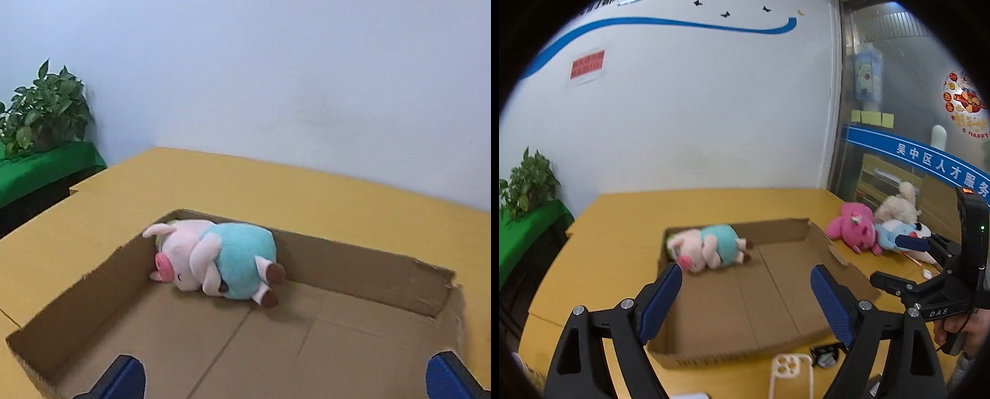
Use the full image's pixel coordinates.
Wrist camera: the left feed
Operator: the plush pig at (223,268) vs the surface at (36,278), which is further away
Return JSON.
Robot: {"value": "surface at (36,278)"}
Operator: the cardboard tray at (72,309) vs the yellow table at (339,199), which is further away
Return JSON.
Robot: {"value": "yellow table"}
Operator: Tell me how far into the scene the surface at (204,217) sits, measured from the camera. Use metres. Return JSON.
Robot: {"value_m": 0.524}
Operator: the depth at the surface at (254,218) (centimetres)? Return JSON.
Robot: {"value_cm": 68.4}
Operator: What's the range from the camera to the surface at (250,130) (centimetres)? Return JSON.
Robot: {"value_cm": 99.4}
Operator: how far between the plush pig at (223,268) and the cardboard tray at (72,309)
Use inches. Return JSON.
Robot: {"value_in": 7.9}
